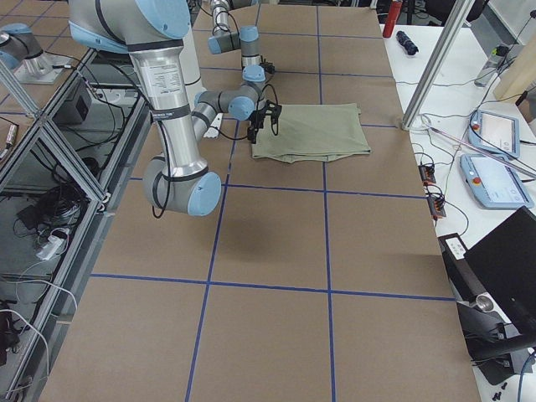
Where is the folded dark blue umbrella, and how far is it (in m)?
(403, 38), 2.041 m
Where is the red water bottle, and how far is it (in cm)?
(394, 12), 198.8 cm
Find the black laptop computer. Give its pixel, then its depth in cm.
(503, 263), 87.8 cm
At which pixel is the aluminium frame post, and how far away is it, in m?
(459, 14), 1.016 m
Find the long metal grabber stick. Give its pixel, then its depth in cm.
(500, 160), 142.8 cm
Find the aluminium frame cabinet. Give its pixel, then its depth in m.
(66, 166), 1.801 m
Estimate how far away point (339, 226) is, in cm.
114.9
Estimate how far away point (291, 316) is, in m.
0.961
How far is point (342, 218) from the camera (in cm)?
116.8
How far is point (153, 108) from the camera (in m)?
0.690
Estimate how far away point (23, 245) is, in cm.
189.8
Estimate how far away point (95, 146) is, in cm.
236.2
